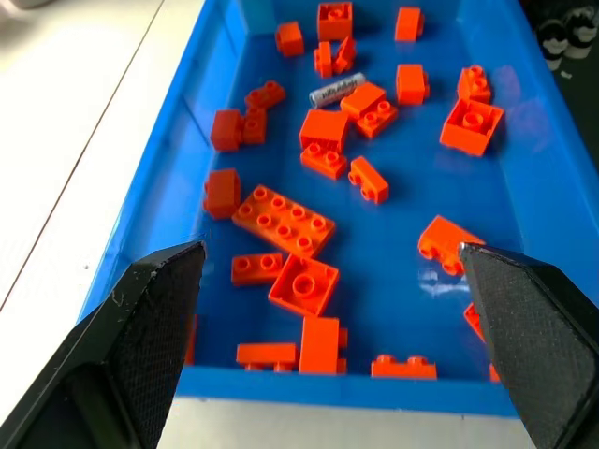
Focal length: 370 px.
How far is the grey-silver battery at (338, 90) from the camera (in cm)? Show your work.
Physical size ≈ 4.5 cm
Edges: (311, 102), (365, 80)
Apparent size = sqrt((365 - 311)^2 + (102 - 80)^2) = 58 px
Depth = focal length * physical size / apparent size = 370 * 4.5 / 58 = 28.7 cm
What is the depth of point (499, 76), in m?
0.245
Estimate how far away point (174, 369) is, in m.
0.076
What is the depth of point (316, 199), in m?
0.237
